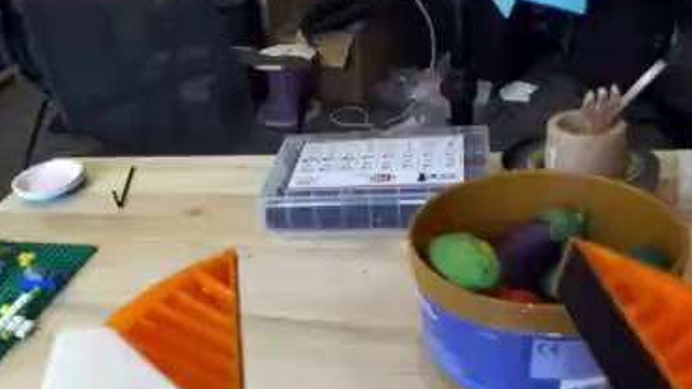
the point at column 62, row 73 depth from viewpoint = 144 cm
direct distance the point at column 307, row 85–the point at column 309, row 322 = 264 cm
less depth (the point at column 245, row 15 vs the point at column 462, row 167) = the point at column 462, row 167
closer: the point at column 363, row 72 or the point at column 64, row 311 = the point at column 64, row 311
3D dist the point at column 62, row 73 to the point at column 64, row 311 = 107 cm
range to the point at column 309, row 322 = 48 cm
